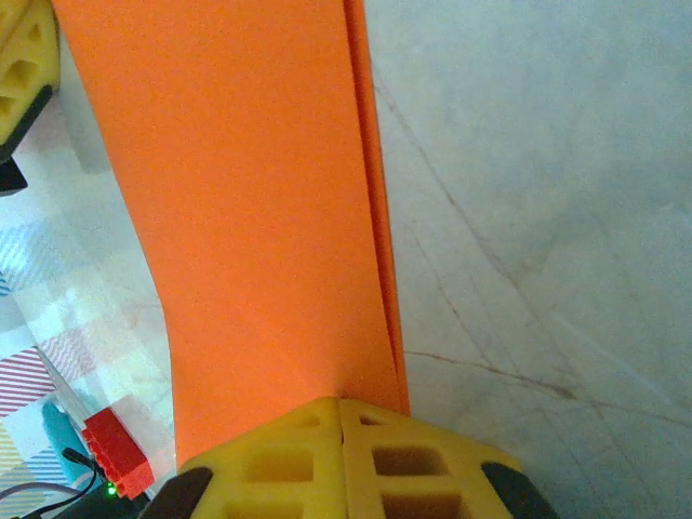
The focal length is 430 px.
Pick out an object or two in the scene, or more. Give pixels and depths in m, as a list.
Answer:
- sheet (250,216): 0.076 m

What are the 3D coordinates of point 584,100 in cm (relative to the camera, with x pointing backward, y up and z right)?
(-3.5, 1.4, 2.0)

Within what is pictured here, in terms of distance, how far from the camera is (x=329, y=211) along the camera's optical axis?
0.201ft

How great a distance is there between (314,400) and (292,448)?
0.019 metres

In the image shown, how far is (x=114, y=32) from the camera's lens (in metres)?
0.085

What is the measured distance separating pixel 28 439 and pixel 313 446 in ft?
2.190

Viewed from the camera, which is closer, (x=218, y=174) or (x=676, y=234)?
(x=676, y=234)

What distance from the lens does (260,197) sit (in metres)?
0.072

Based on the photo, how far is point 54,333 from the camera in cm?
36.3

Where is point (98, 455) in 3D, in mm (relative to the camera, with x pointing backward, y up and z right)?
(-309, -143, -178)

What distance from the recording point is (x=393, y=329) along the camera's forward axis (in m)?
0.062

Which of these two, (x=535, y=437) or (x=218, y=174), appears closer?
(x=535, y=437)

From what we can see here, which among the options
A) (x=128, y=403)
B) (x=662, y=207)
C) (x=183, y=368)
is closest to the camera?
(x=662, y=207)

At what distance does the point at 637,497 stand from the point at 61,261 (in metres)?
0.246

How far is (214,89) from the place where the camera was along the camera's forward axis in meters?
0.068

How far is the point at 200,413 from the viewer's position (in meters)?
0.148

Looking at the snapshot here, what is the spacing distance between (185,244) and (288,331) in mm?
35

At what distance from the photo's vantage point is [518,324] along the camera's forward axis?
0.159 feet
